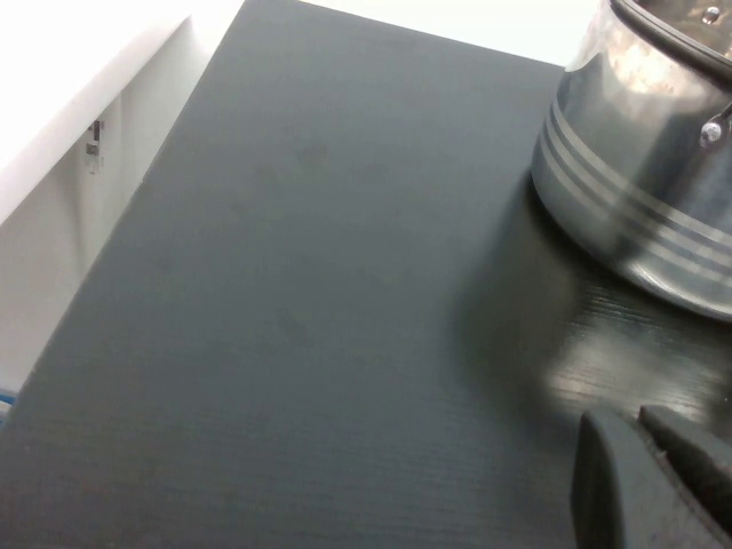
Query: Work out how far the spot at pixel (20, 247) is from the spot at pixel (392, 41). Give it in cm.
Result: roughly 35.3 cm
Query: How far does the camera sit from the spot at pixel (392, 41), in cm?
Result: roughly 55.4 cm
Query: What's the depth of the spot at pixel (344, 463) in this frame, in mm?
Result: roughly 244 mm
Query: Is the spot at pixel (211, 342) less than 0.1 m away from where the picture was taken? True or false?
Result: false
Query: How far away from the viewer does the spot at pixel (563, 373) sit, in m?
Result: roughly 0.303 m
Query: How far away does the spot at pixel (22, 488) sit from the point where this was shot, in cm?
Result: roughly 21.4 cm
